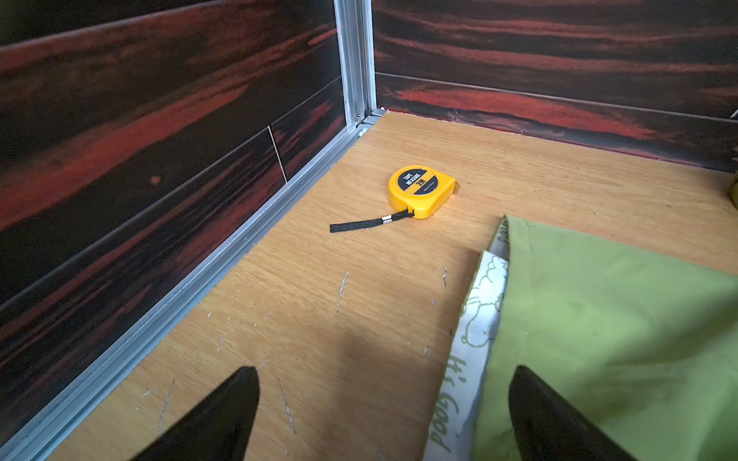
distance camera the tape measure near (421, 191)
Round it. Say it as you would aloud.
Twenty-six centimetres
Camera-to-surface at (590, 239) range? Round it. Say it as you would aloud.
Twenty-one centimetres
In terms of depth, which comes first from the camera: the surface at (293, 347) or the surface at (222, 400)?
The surface at (222, 400)
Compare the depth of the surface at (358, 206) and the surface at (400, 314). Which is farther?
The surface at (358, 206)
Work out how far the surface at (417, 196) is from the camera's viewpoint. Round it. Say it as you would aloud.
Twenty-five centimetres
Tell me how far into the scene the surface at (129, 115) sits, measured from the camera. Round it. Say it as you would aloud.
Twenty centimetres
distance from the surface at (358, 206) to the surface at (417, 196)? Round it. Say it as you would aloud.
Six centimetres
